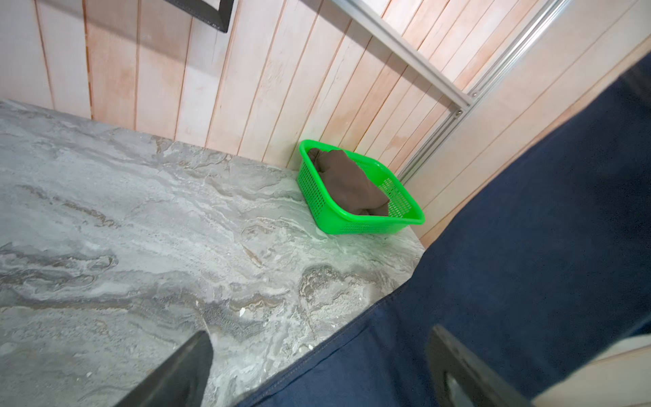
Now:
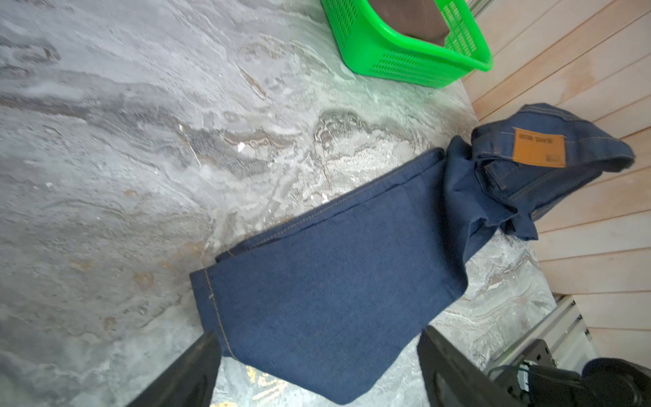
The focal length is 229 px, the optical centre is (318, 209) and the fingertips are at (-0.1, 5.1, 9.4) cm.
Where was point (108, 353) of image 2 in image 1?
out of view
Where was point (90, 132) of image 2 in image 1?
[129, 319]
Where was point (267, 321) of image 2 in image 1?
out of view
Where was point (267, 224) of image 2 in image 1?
[261, 384]
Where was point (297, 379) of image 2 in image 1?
out of view
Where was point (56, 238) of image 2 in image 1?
out of view
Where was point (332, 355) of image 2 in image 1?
out of view
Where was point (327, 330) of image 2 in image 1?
out of view
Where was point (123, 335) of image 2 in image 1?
out of view
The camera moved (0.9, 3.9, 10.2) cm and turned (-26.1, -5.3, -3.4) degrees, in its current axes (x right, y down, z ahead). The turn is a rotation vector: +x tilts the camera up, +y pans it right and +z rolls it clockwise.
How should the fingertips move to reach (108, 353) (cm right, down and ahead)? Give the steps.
Same point in image 1: out of view, so can't triangulate
Depth by eye ≈ 16.8 cm
Right of the camera ≈ -15.5 cm
Down from the camera ≈ 9.8 cm
From the fingertips = (right, down, depth) − fingertips = (-15.5, 9.8, 16.8) − (-0.1, 5.1, 9.4) = (-15.4, 4.7, 7.4) cm
Between the fingers? no
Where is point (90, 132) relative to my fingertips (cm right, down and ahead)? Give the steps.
Same point in image 1: (129, 319)
Lens distortion: small
Without the rotation = (129, 319) rotated by (26.1, 5.3, 3.4) degrees = (174, 195)
Parallax in x = 174 − 90 = 84 px
Pixels from centre = 174 − 318 = -144 px
Depth = (focal length × move right − pixels from centre × move ahead) / parallax = (229 × 0.9 − (-144) × 10.2) / 84 = (206.1 − (-1468.8)) / 84 = 1674.9 / 84 = 19.9 cm
Right of the camera ≈ -19.9 cm
Down from the camera ≈ -6.4 cm
From the fingertips = (right, down, depth) − fingertips = (-19.9, -6.4, 19.9) − (-0.1, 5.1, 9.4) = (-19.8, -11.5, 10.5) cm
Between the fingers? no
